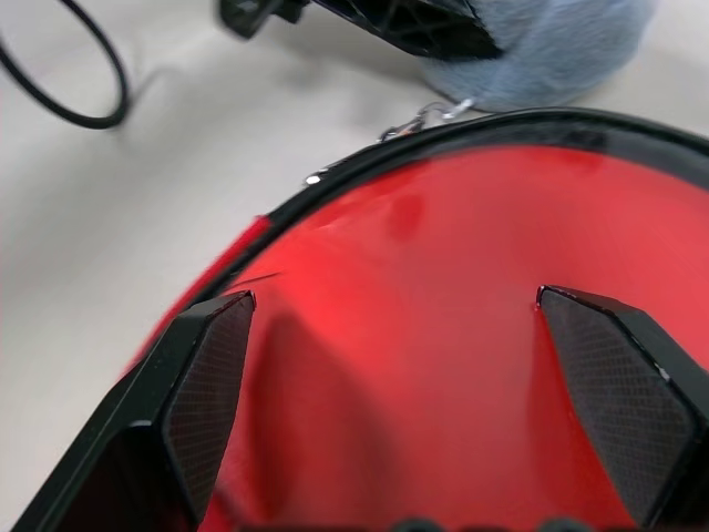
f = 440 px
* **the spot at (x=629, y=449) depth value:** 7.1 cm
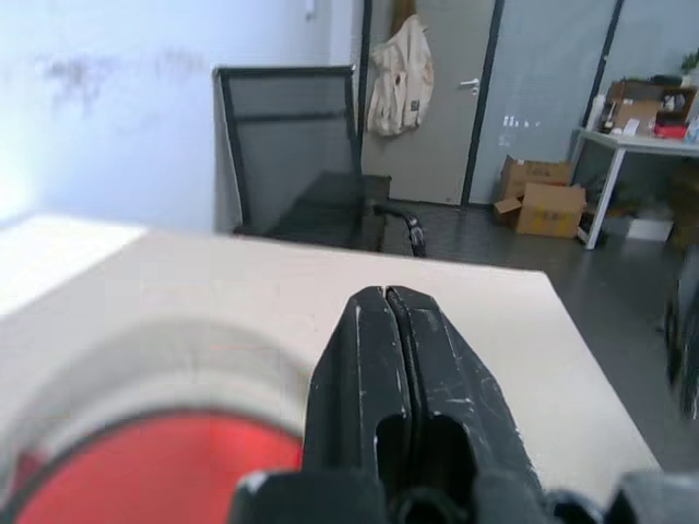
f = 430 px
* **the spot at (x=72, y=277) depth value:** 52.9 cm
